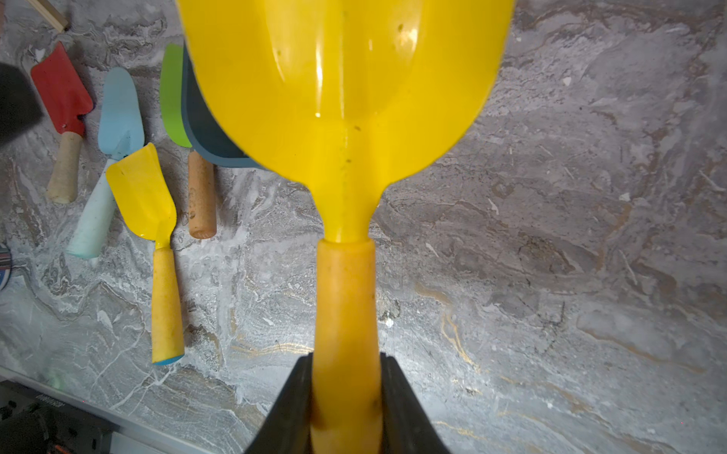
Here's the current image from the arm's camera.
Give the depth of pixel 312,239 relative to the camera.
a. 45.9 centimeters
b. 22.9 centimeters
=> b.
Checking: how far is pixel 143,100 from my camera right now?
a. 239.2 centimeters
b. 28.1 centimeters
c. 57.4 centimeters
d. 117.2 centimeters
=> b.
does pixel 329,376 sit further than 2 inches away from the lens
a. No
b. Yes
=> b.
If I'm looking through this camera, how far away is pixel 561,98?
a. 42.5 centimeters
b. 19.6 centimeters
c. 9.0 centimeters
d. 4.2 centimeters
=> b.
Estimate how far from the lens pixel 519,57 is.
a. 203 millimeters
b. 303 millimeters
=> a.
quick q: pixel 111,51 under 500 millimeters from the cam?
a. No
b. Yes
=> b.
